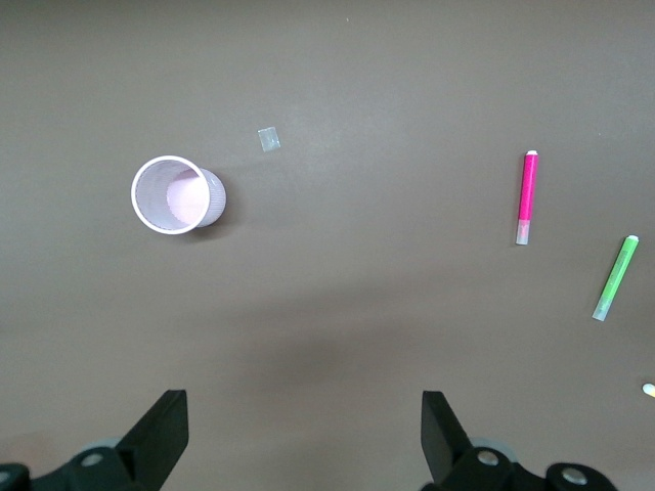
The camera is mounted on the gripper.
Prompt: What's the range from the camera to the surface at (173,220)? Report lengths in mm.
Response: 513 mm

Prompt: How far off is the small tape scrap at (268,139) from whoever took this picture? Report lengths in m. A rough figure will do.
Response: 0.54 m

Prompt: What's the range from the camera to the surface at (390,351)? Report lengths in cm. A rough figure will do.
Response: 58 cm

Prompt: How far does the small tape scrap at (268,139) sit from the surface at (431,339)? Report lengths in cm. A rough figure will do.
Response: 37 cm

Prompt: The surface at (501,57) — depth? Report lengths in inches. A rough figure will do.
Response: 21 in

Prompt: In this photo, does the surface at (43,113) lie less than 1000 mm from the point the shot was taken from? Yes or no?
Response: yes

